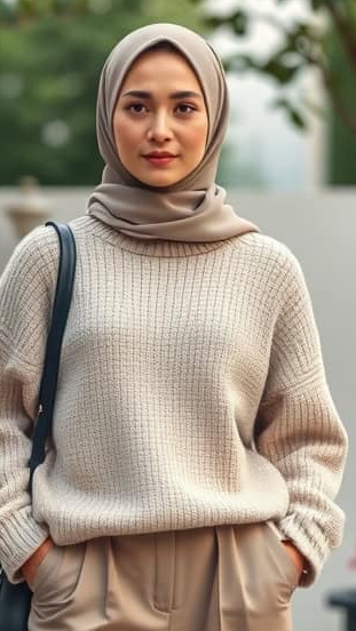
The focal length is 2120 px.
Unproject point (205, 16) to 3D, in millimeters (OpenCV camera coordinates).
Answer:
(105, -1145, 8169)

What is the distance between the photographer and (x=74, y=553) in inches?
129

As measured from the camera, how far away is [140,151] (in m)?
3.35

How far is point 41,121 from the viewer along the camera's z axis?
51.2m

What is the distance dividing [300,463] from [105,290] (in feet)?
1.47

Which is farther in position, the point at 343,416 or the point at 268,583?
the point at 343,416

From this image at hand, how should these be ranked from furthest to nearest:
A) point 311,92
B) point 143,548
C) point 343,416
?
point 311,92, point 343,416, point 143,548

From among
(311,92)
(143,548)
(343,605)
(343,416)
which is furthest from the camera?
(311,92)

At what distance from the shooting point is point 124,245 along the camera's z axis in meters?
3.38

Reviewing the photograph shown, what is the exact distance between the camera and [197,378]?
3.31 meters

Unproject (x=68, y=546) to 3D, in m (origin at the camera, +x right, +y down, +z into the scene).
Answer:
(-0.17, 0.36, 3.29)

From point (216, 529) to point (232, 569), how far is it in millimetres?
68

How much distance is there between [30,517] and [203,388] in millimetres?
340

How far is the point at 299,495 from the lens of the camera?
3.44m

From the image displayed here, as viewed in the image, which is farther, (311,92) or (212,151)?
(311,92)

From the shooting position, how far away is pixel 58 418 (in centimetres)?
337

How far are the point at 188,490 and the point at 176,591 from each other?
0.53ft

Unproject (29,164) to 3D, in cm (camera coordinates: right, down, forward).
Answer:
(-353, -360, 5044)

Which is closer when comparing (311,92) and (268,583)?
(268,583)

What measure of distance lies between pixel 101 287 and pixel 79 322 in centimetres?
7

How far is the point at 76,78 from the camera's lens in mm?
51719

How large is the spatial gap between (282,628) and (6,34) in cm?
5063

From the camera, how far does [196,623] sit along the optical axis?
3.29m
